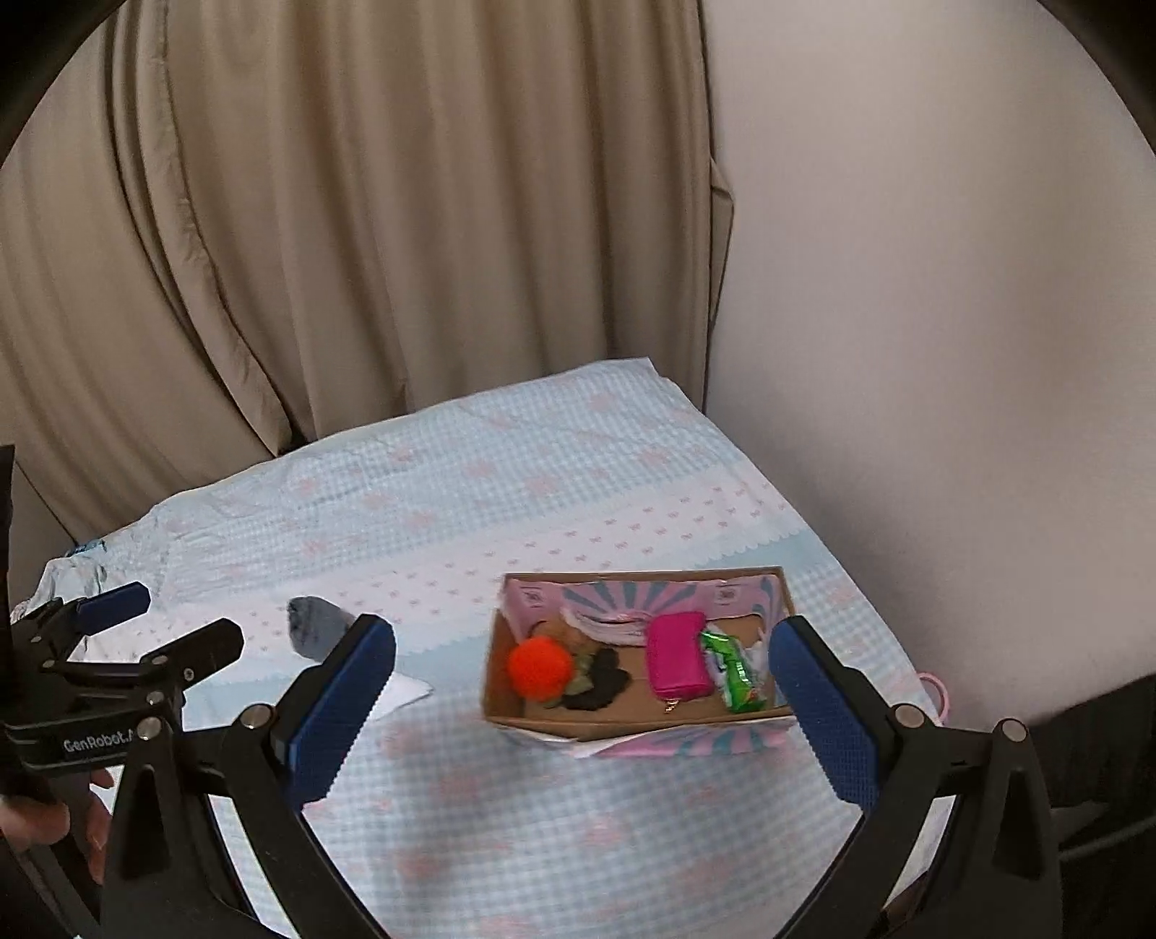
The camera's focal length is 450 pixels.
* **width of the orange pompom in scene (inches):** 3
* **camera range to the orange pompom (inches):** 17
